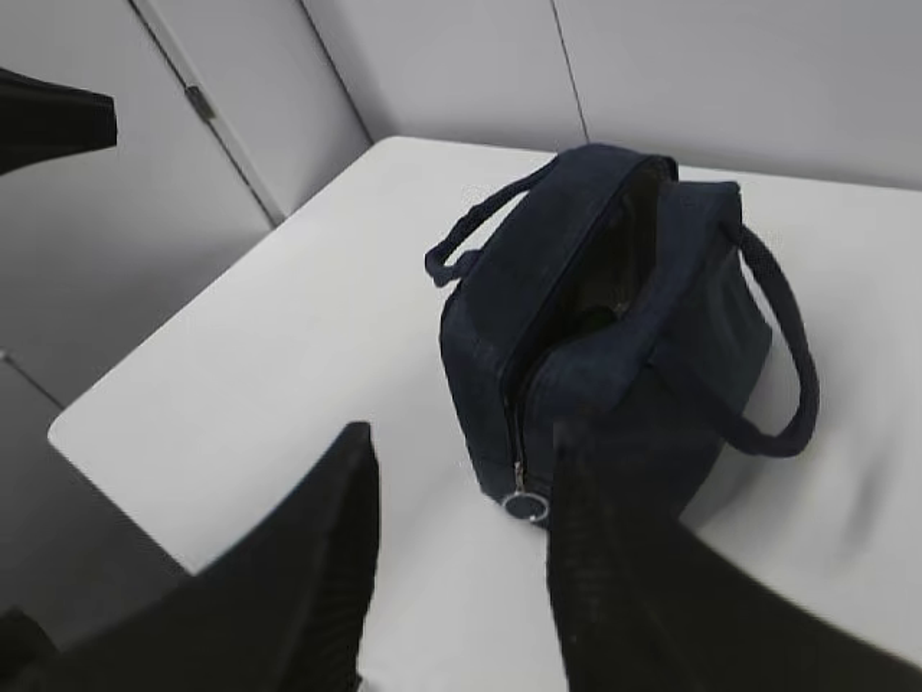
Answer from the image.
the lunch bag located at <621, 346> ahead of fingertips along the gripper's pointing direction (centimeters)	21
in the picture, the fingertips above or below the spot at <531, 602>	above
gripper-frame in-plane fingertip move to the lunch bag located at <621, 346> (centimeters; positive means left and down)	[-9, 9]
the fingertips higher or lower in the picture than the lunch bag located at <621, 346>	lower
